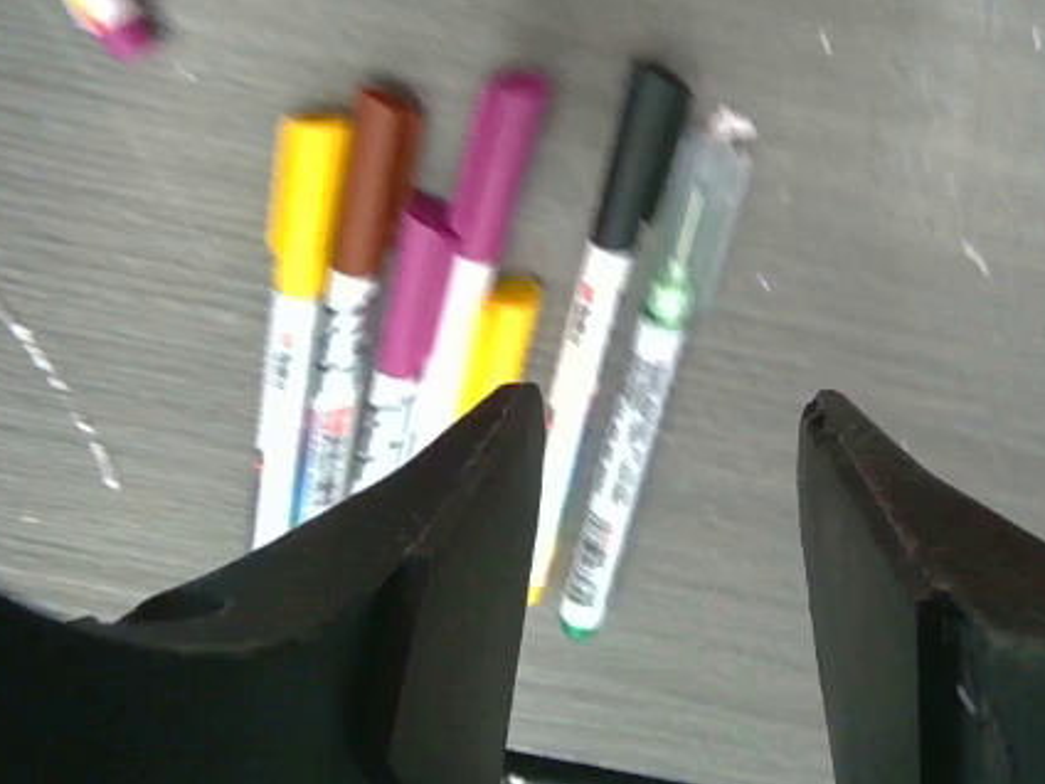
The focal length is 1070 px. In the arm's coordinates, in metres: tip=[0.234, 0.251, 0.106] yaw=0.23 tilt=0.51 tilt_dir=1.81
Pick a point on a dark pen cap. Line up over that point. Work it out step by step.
Dark pen cap: at (656, 97)
Going straight down, the gripper lands at: (672, 213)
Offset right in the image ≈ -0.004 m
Offset up in the image ≈ 0.028 m
Image right, in the arm's axes = (cos(yaw), sin(yaw)) = (cos(0.23), sin(0.23)) = (0.974, 0.228)
Image up, in the arm's axes = (-sin(yaw), cos(yaw)) = (-0.228, 0.974)
Move = offset right × image right + offset up × image up = -0.004 × (0.974, 0.228) + 0.028 × (-0.228, 0.974) = (-0.010, 0.026) m
Goal = tip + move = (0.234, 0.251) + (-0.010, 0.026) = (0.224, 0.277) m
Distance to move = √((-0.010)² + 0.026²) = 0.028 m
Lined up before moving (within 0.02 m)? 0.028 ≥ 0.02, so no
